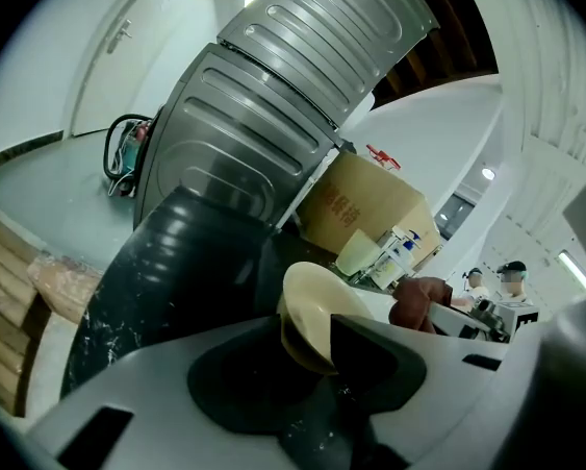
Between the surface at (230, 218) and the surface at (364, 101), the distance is 62.2 centimetres.
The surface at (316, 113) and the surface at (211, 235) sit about 48.6 centimetres from each other.
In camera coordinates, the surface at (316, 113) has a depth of 42.8 centimetres.
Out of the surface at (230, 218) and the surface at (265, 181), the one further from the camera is the surface at (265, 181).
